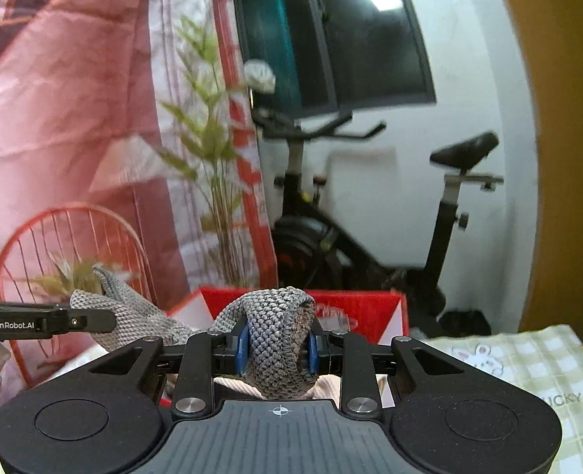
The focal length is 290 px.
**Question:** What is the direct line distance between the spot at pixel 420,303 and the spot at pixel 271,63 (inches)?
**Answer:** It comes to 58.8 inches.

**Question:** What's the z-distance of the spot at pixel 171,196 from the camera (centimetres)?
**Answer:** Roughly 74.5 centimetres from the viewpoint.

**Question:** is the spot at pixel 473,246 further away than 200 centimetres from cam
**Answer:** no

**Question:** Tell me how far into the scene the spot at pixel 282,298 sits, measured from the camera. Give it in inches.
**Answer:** It's about 4.6 inches away.

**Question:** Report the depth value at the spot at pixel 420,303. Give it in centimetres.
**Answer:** The camera is 95.9 centimetres from the spot at pixel 420,303.

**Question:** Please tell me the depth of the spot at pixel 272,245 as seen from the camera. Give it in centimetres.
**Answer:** 110.2 centimetres, roughly.

